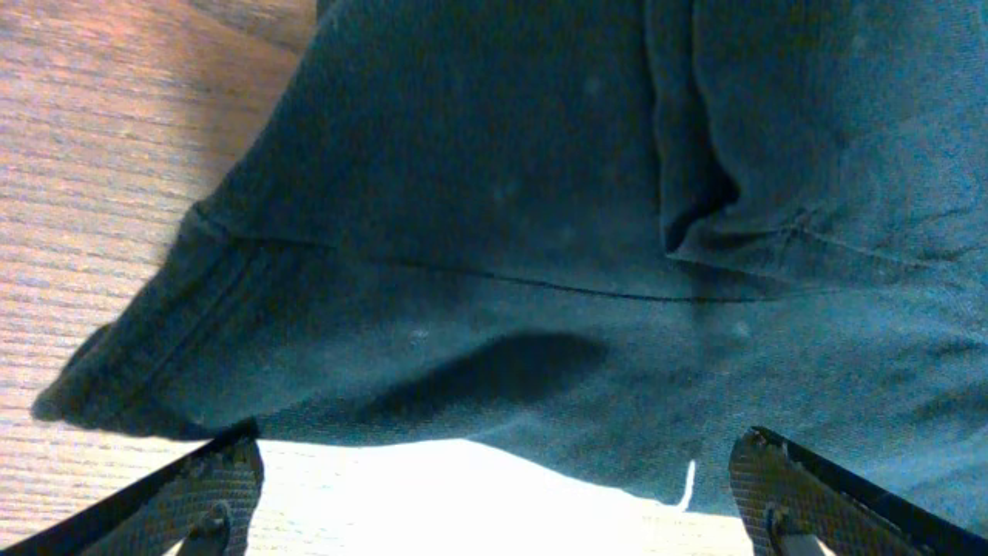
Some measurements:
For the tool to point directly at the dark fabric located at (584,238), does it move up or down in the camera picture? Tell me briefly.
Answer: Move up in the image.
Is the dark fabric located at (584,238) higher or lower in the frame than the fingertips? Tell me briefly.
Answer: The dark fabric located at (584,238) is higher in the frame.
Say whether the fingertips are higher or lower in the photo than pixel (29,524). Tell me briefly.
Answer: The fingertips are higher in the photo.
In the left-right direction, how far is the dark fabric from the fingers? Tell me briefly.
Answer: 20 millimetres to the right or so.
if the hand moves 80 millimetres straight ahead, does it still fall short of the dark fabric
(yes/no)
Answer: no
